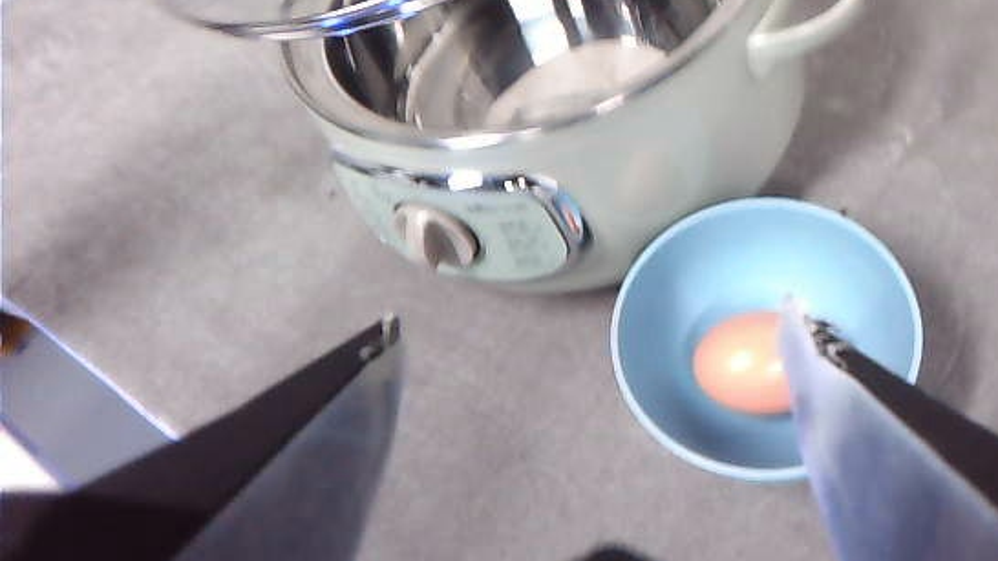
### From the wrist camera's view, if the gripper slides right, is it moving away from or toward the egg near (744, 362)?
toward

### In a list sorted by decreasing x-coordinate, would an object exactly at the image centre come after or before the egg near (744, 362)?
after

